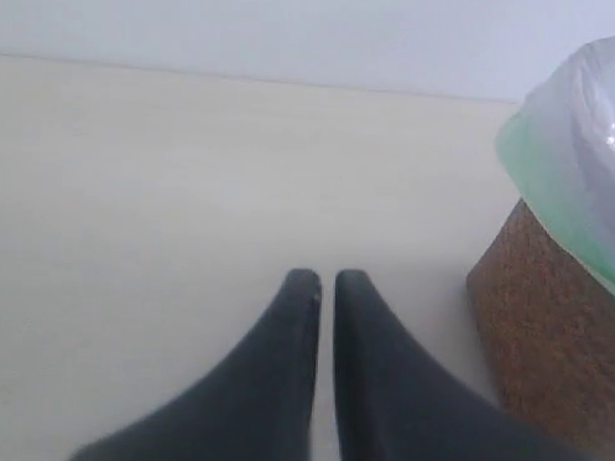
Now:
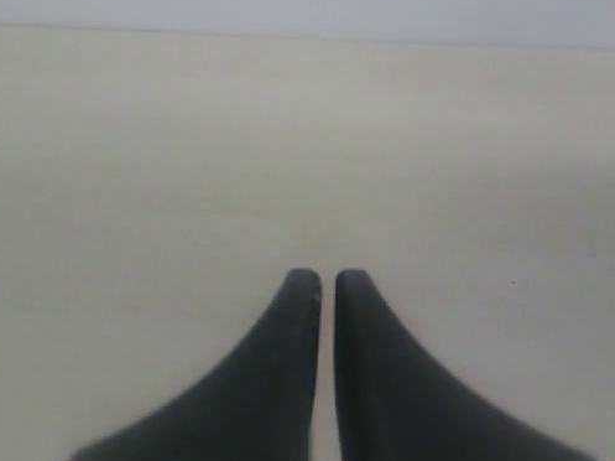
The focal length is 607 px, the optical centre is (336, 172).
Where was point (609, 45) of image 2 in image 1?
[354, 87]
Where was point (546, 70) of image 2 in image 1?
[292, 117]
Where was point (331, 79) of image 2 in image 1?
[56, 130]
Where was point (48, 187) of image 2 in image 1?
out of view
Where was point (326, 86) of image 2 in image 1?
[49, 140]
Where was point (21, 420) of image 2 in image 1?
out of view
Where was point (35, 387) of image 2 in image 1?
out of view
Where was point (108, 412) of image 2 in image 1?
out of view
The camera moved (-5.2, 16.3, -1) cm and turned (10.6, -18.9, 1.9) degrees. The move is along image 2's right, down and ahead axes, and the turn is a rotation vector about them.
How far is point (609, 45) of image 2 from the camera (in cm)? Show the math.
Match in image 1: (354, 87)
Lens distortion: small
With the camera's turn undone = (354, 87) rotated by (-10.6, 18.9, -1.9) degrees = (562, 195)
Parallax in y = 195 - 45 = 150 px
Pixels from centre = 195 - 172 = 23 px
Depth = (focal length · move down - pixels from centre · move ahead) / parallax = (607 · 16.3 - 23 · (-1)) / 150 = (9894.1 - (-23)) / 150 = 9917.1 / 150 = 66.1 cm
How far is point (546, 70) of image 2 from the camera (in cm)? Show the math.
Match in image 1: (292, 117)
Lens distortion: small
With the camera's turn undone = (292, 117) rotated by (-10.6, 18.9, -1.9) degrees = (496, 229)
Parallax in y = 229 - 70 = 159 px
Pixels from centre = 229 - 172 = 57 px
Depth = (focal length · move down - pixels from centre · move ahead) / parallax = (607 · 16.3 - 57 · (-1)) / 159 = (9894.1 - (-57)) / 159 = 9951.1 / 159 = 62.6 cm
